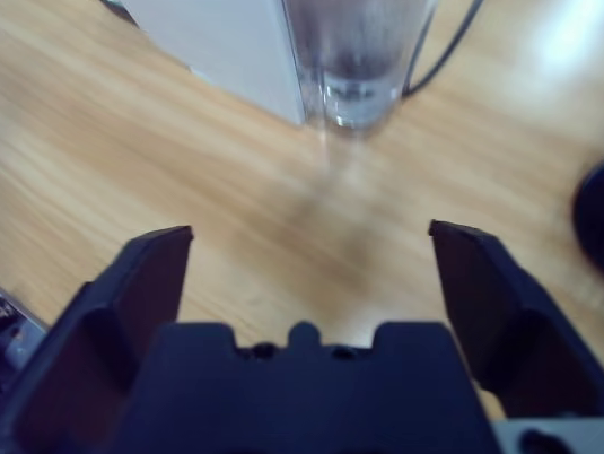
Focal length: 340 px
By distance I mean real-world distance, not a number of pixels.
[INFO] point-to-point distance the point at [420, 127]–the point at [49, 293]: 14.3 in
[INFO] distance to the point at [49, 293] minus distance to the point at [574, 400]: 9.4 in
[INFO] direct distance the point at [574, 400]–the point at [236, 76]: 11.5 in
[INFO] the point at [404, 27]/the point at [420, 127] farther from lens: the point at [420, 127]
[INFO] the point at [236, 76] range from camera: 11.1 in
